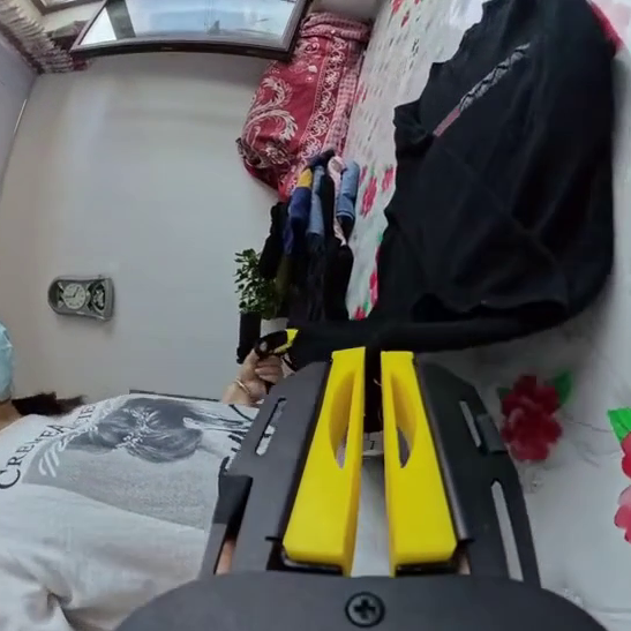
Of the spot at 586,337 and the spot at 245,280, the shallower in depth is the spot at 586,337.
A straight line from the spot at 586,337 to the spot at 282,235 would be 109 cm long.
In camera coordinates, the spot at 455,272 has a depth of 32 cm.
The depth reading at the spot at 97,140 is 171 cm.
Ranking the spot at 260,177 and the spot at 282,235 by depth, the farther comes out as the spot at 260,177.
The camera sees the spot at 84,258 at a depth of 175 cm.
